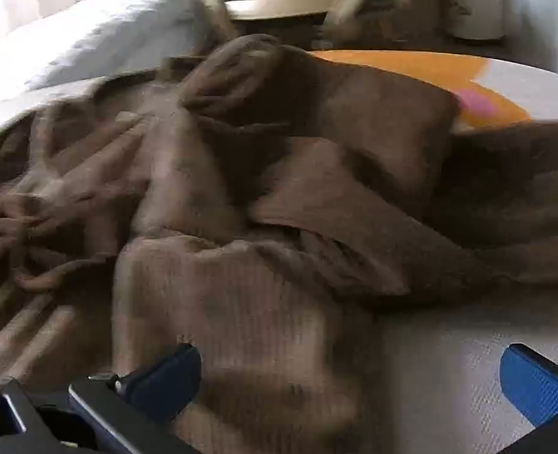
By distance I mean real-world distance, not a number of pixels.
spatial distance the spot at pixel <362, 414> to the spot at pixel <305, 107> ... 18.9cm
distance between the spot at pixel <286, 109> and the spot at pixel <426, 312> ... 15.8cm
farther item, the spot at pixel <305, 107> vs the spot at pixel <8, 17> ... the spot at pixel <8, 17>
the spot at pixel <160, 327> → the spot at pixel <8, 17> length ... 193.8cm
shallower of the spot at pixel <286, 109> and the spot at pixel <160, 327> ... the spot at pixel <160, 327>
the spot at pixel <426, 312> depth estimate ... 17.1cm
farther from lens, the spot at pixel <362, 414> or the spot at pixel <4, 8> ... the spot at pixel <4, 8>
